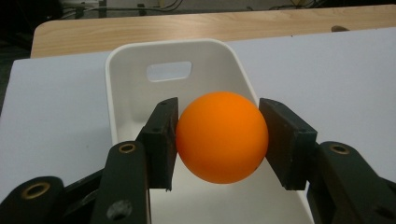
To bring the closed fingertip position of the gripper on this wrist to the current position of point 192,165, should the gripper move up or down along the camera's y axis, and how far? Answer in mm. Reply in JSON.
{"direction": "down", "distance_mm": 20}

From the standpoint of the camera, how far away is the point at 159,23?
0.36 m

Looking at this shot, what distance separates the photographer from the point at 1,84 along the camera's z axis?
42.85 inches

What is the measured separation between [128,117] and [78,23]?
23.1 cm

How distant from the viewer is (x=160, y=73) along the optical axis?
279 millimetres

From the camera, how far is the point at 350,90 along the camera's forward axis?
303mm

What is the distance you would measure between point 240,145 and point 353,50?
39.9 centimetres

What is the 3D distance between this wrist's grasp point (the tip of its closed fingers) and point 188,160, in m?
0.03

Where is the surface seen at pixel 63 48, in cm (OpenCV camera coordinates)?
(-20.4, -9.7, 30.4)

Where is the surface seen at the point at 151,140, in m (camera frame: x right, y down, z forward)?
(-0.017, 0.010, 0.075)

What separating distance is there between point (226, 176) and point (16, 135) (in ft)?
0.79

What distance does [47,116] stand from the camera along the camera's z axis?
8.96 inches

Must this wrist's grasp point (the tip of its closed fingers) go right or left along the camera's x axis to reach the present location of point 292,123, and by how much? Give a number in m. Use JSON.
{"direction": "right", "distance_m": 0.026}

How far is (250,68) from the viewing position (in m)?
0.30

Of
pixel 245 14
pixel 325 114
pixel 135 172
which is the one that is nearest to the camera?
pixel 135 172

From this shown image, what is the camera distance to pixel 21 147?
208 millimetres

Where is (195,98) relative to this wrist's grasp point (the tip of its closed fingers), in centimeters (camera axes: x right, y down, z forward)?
(-1.4, -1.7, 11.0)

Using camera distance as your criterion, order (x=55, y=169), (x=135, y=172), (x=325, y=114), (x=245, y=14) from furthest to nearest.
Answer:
(x=245, y=14)
(x=325, y=114)
(x=55, y=169)
(x=135, y=172)

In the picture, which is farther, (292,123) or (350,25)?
(350,25)

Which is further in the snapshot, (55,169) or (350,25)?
(350,25)

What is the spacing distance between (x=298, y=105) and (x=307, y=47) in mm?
133

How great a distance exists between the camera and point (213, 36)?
360 mm

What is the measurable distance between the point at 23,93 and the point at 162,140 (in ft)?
0.84

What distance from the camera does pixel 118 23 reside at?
34.4cm

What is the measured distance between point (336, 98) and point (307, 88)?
0.04m

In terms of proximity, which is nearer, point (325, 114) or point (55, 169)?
point (55, 169)

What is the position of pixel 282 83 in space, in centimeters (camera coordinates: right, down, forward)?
(12.2, -4.2, 29.4)
